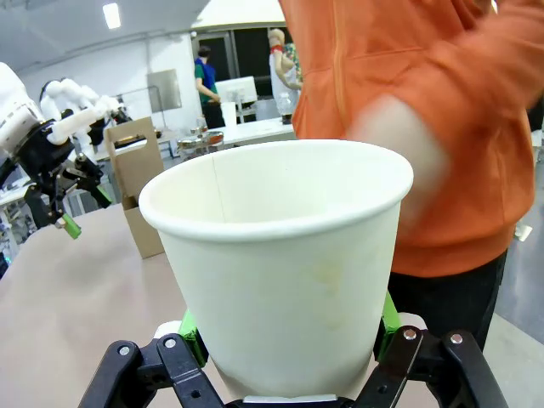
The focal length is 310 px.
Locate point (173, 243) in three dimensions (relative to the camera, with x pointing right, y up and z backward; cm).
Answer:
(-2.4, -0.8, -7.3)

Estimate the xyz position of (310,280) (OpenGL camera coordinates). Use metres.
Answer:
(0.009, -0.015, -0.069)

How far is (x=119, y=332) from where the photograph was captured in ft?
1.078

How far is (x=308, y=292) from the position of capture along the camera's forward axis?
0.231 ft

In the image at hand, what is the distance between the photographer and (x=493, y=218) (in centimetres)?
26.7

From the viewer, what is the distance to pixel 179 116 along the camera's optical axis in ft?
17.695

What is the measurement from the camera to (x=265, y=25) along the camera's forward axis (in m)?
5.432

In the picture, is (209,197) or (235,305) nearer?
(235,305)

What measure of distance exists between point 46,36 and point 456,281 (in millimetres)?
4878

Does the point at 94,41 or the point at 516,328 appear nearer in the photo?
the point at 516,328

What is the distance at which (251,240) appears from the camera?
0.062 metres

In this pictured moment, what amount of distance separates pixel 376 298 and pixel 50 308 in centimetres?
49.0

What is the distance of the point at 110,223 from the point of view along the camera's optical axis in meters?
0.665

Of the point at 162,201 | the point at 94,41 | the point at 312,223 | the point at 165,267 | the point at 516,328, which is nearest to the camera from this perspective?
the point at 312,223

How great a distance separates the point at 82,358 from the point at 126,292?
13.1 cm

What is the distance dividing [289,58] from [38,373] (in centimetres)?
313.7

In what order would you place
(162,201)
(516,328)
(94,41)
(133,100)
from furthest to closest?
(133,100) → (94,41) → (516,328) → (162,201)

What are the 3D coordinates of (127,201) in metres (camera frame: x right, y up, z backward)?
(-0.261, 0.018, -0.518)

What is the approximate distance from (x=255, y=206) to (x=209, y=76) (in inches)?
169.26

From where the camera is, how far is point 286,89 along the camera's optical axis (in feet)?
9.438

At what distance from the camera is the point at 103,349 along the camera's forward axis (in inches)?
11.87

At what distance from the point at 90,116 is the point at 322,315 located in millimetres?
459

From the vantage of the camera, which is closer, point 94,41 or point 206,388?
point 206,388
